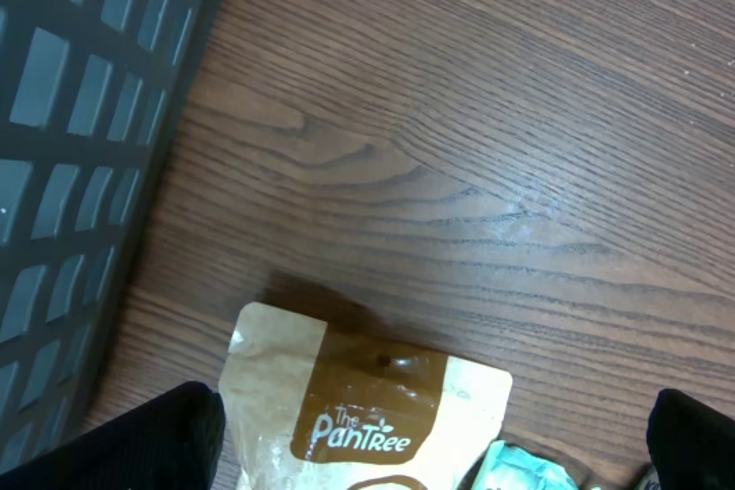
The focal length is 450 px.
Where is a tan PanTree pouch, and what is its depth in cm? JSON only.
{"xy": [366, 414], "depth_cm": 22.6}
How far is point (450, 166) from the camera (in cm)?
25.0
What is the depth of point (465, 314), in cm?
25.9
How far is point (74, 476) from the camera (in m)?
0.060
